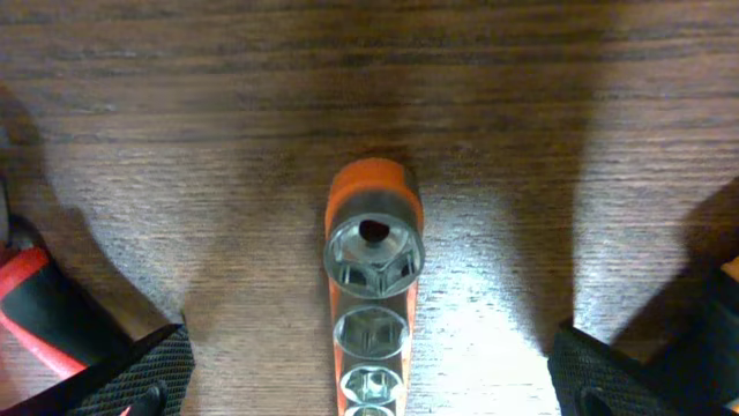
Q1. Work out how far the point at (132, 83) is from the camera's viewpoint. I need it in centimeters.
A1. It's roughly 6.9 cm from the lens.

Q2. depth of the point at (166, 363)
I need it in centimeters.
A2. About 8.5 cm.

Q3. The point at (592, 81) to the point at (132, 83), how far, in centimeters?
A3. 8.3 cm

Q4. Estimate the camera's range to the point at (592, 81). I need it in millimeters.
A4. That's 66 mm.

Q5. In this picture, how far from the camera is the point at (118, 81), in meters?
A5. I'd estimate 0.068 m.

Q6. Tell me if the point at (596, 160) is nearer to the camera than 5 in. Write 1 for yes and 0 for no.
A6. 1

